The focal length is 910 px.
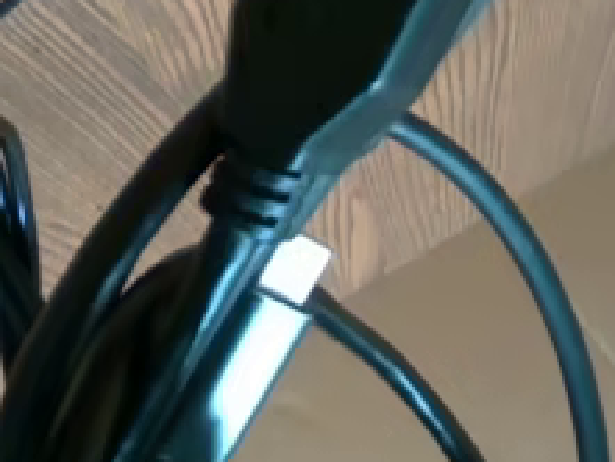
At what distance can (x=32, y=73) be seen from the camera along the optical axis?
37.3cm

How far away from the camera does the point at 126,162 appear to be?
48.3 centimetres

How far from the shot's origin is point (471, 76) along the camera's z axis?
62.9 cm

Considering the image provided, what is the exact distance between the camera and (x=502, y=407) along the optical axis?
0.909m

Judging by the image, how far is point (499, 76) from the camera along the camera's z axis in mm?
653

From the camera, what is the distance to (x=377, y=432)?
3.005ft

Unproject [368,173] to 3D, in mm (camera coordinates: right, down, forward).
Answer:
(41, -42, 682)

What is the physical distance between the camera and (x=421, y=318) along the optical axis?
0.945 meters

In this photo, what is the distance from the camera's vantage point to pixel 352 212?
0.737 meters

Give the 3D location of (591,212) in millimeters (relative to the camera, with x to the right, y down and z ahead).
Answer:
(268, -18, 955)

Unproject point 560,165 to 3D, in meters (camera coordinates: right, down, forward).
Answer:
(0.233, -0.062, 0.926)

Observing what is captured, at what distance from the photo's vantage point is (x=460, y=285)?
3.116 ft
